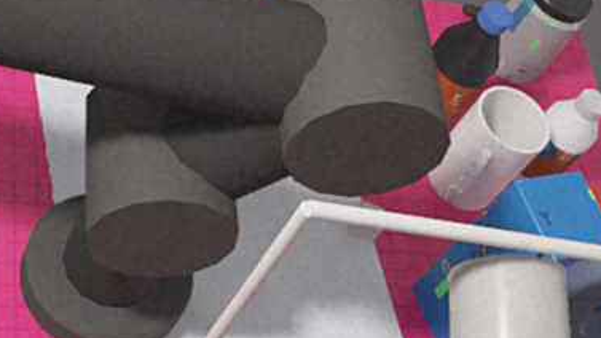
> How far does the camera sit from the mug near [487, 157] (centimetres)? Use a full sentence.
The depth of the mug near [487, 157] is 108.8 cm.
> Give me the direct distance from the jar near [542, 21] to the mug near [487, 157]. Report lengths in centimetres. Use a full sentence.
The distance from the jar near [542, 21] to the mug near [487, 157] is 20.9 cm.
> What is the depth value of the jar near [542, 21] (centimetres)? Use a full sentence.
The depth of the jar near [542, 21] is 121.9 cm.
